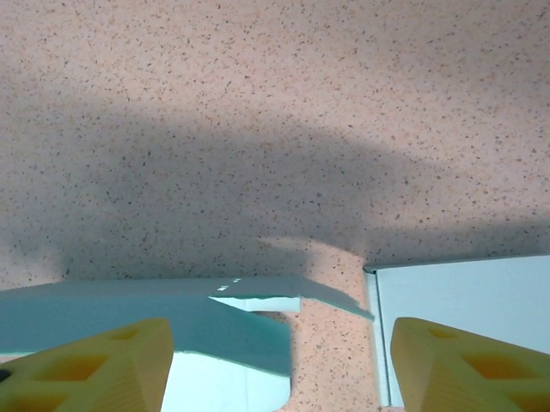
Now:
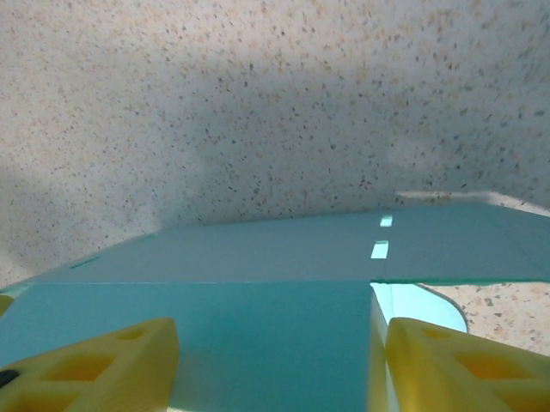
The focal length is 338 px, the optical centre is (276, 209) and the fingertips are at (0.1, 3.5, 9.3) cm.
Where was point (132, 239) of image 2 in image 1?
[18, 279]
